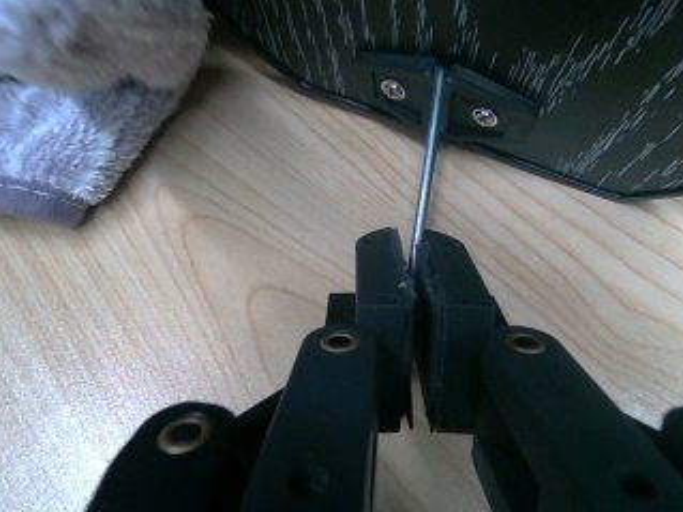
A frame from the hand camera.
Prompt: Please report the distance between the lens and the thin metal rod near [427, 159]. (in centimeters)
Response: Close to 11.4 centimeters.

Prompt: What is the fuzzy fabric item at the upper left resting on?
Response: It is resting on the light wood-grain surface.

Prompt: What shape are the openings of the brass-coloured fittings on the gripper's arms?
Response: They are round, like small rings.

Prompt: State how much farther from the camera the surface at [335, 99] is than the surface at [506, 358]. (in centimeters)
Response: About 7.9 centimeters further away.

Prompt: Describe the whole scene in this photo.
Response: A black two-jawed gripper is closed around a thin metal rod that is attached to a black object with white streaks. They are above a light wood-grain surface, and a fuzzy greyish fabric item lies at the upper left.

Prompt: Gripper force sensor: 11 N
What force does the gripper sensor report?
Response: 11 N

